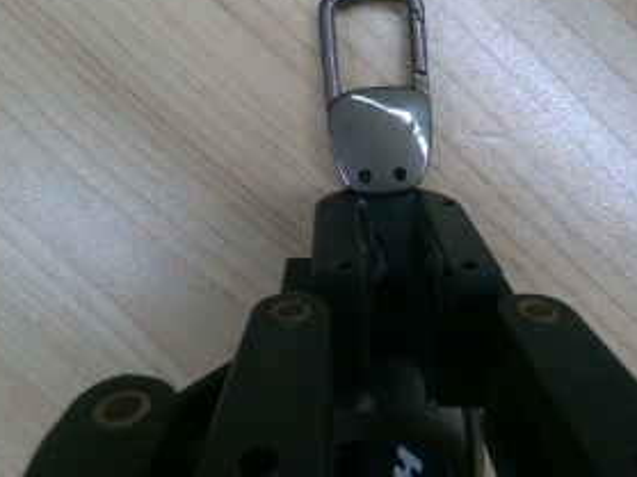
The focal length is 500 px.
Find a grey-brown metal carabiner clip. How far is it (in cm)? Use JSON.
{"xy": [377, 115], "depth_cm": 8.2}
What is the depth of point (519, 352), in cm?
6.2
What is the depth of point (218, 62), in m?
0.107
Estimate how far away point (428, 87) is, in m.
0.098
